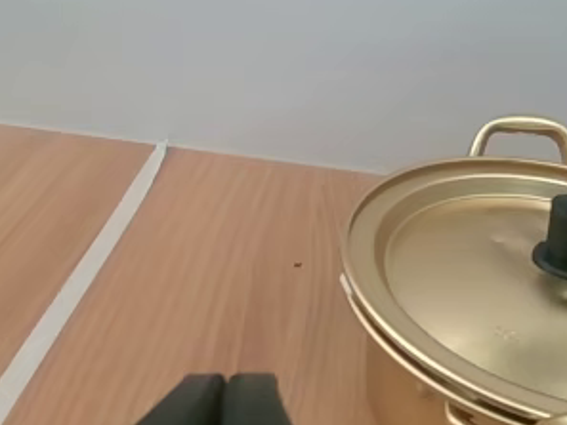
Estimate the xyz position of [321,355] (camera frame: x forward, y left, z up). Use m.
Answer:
(0.339, -0.018, -0.066)

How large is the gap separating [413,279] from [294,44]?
23.3cm

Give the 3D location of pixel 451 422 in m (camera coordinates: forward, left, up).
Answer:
(0.231, -0.053, -0.067)

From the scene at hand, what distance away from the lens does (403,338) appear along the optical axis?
23.7cm

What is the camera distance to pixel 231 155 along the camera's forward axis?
1.675ft

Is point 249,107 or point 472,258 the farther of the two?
point 249,107

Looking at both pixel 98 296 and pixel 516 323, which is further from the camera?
pixel 98 296

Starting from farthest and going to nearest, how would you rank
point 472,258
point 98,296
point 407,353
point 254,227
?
point 254,227 → point 98,296 → point 472,258 → point 407,353

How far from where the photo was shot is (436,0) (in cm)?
43.6

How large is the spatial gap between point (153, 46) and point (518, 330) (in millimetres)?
318

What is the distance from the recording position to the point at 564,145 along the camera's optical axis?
0.356 metres

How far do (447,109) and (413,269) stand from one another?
218mm

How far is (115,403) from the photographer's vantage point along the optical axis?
0.305 m

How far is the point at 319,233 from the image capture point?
432mm

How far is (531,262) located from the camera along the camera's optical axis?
0.274 metres

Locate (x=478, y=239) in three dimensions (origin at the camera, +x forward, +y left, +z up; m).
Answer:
(0.294, -0.078, -0.011)

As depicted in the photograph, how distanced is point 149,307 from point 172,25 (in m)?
0.195

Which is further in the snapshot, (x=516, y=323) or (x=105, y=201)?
(x=105, y=201)

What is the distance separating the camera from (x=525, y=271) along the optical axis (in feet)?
0.887

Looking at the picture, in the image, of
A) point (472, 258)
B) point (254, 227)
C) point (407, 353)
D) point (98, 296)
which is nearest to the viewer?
point (407, 353)

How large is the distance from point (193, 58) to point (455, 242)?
9.83 inches

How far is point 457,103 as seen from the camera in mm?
466

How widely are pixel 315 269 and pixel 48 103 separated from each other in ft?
0.767
